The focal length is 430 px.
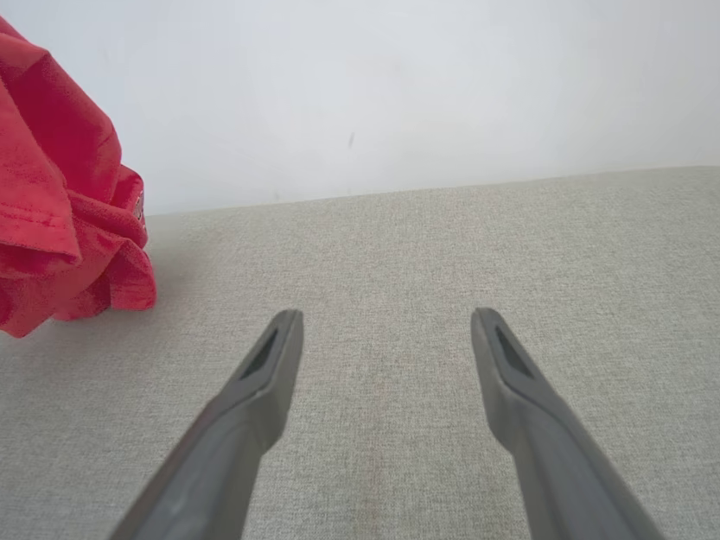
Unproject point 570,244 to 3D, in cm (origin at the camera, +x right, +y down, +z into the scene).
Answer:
(14.9, -1.8, 28.7)

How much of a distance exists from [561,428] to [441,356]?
0.529 ft

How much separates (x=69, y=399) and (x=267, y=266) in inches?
5.58

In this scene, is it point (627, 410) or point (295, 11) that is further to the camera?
point (295, 11)

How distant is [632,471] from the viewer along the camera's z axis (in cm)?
16.9

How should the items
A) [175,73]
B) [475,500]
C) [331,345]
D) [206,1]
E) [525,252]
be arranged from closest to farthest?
1. [475,500]
2. [331,345]
3. [525,252]
4. [206,1]
5. [175,73]

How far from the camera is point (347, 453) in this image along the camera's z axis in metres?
0.198

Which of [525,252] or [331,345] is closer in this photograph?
[331,345]

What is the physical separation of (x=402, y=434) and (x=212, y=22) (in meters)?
0.462

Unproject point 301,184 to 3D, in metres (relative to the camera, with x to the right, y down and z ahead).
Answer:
(-0.077, -0.112, 0.569)

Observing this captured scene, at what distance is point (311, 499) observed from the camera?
186 mm

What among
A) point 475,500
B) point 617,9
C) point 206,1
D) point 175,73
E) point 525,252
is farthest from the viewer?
point 175,73

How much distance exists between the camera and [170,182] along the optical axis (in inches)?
23.15

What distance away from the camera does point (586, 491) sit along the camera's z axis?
5.9cm

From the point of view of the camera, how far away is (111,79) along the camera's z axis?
51.1 cm

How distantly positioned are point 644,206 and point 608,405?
0.203m

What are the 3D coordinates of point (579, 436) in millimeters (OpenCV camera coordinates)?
(37, 28, 67)

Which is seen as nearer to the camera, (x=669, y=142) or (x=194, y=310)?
(x=194, y=310)

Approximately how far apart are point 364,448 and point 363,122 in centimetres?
40.4

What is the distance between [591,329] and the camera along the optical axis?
227mm

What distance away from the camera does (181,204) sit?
0.607 metres

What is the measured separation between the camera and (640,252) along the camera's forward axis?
27.1 cm

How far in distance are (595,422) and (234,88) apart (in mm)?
490
